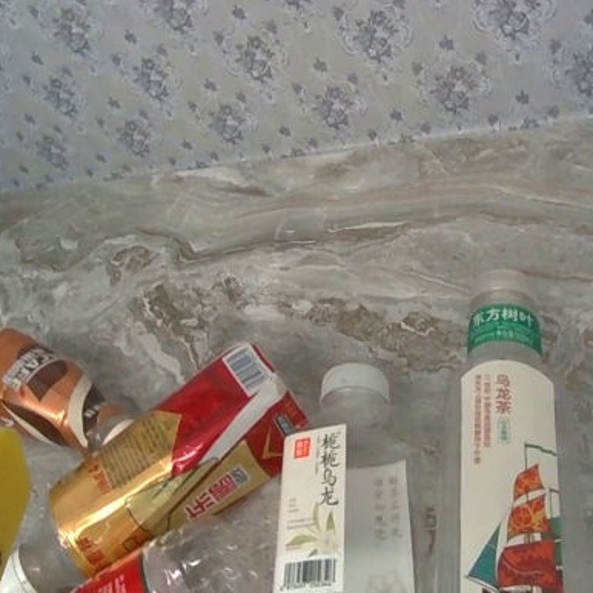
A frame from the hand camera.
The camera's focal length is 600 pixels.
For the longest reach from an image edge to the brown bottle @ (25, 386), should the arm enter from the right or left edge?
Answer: Right
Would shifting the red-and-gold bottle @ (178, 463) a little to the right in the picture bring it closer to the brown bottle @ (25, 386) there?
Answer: No
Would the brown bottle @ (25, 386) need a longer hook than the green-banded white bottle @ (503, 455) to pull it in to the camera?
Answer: Yes
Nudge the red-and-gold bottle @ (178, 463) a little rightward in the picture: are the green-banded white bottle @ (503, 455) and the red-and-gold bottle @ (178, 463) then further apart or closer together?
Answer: Closer together
